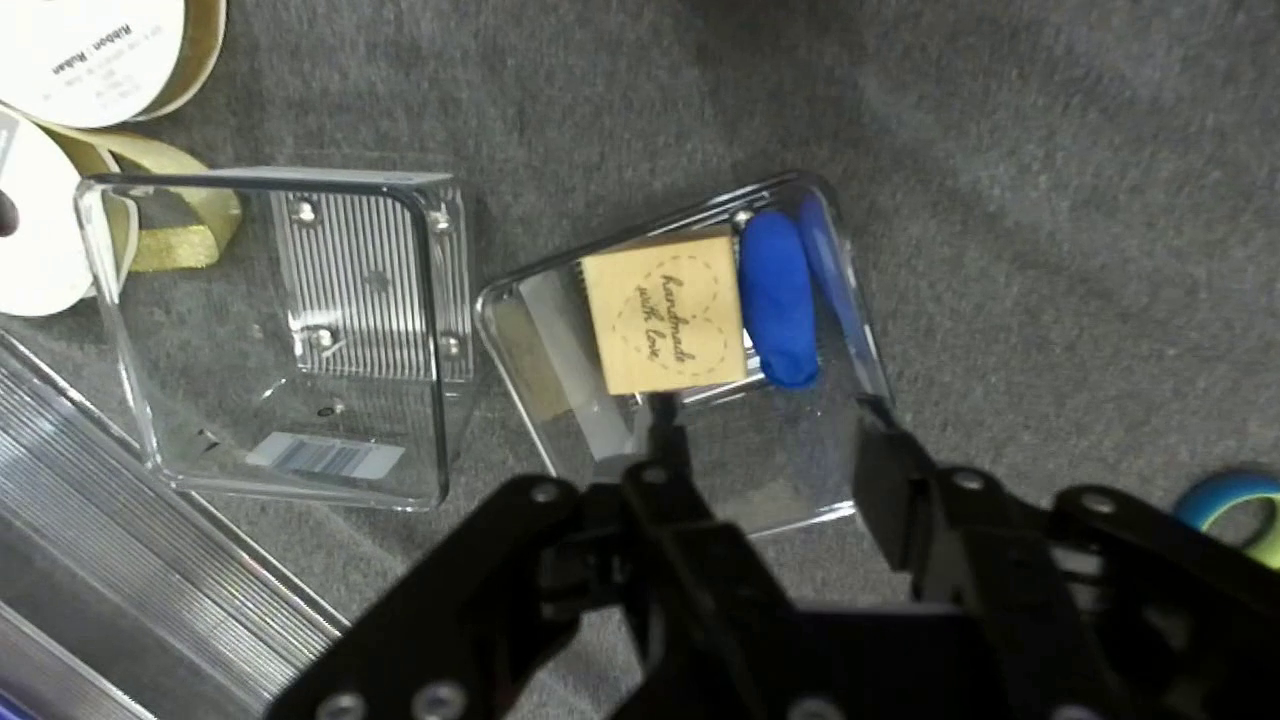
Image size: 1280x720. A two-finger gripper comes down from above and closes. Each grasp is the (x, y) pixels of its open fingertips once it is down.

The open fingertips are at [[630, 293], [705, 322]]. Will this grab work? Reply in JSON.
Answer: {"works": false, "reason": "too_narrow"}

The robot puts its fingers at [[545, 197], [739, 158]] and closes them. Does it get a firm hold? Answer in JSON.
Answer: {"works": false, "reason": "misses"}

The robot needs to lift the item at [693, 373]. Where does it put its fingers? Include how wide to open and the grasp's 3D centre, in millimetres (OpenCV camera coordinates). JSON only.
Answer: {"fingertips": [[573, 317], [771, 292]], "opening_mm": 73, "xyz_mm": [11, -21, 269]}

